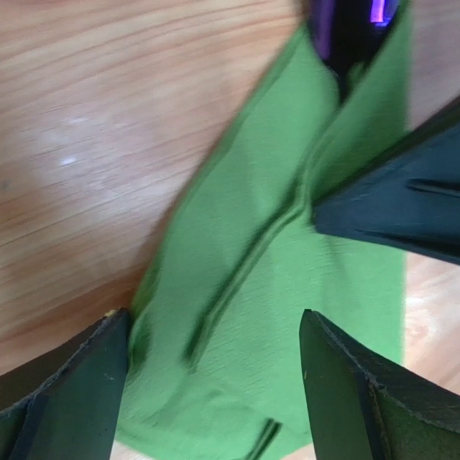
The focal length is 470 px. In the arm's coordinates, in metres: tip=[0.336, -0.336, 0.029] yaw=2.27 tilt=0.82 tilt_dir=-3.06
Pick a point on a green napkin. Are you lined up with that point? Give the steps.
Green napkin: at (246, 268)
Where the gripper would land if lowered straight down: (185, 306)
Offset right in the image ~ 0.024 m
Offset up in the image ~ 0.011 m
Image right, in the arm's axes = (cos(yaw), sin(yaw)) = (cos(2.27), sin(2.27)) = (-0.644, 0.765)
Image up, in the arm's axes = (-sin(yaw), cos(yaw)) = (-0.765, -0.644)
Move = offset right * image right + offset up * image up = 0.024 * (-0.644, 0.765) + 0.011 * (-0.765, -0.644) = (-0.024, 0.011) m
New position = tip + move = (0.336, -0.336) + (-0.024, 0.011) = (0.312, -0.325) m
Distance to move = sqrt((-0.024)**2 + 0.011**2) = 0.026 m
Lined up (within 0.02 m)? 0.026 >= 0.02, so no
